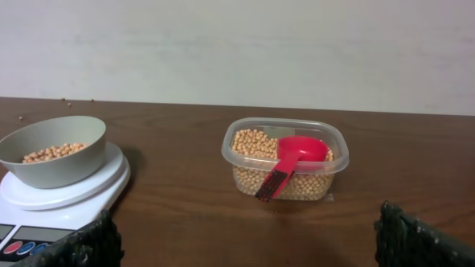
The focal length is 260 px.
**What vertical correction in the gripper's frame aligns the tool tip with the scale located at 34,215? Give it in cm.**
12.4 cm down

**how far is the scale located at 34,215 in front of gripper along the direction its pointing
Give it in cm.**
15.7 cm

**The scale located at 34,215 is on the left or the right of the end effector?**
left

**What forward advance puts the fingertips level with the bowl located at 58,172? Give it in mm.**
175 mm

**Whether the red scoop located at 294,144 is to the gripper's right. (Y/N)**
Y

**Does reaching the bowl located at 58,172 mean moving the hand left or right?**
left

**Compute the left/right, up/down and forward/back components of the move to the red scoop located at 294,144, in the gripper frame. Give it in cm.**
7.0 cm to the right, 8.1 cm down and 25.8 cm forward

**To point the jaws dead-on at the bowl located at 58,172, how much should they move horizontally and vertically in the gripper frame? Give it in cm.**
20.7 cm to the left and 7.8 cm down

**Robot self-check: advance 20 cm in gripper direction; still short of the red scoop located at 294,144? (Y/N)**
Y

